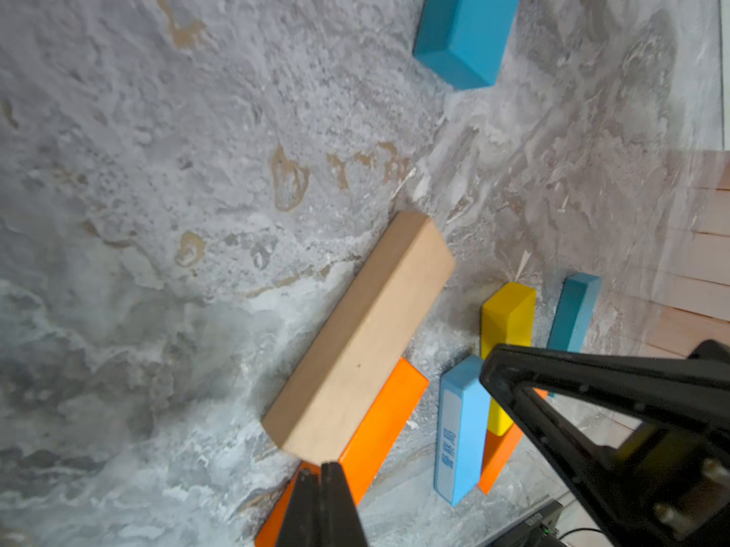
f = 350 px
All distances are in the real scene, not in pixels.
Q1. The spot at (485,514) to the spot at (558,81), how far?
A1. approx. 0.310 metres

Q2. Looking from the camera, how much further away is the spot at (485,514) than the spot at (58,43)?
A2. approx. 0.252 metres

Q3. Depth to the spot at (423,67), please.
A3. approx. 0.123 metres

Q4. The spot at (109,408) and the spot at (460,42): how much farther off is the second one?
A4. approx. 0.033 metres

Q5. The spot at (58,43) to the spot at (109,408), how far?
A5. approx. 0.076 metres

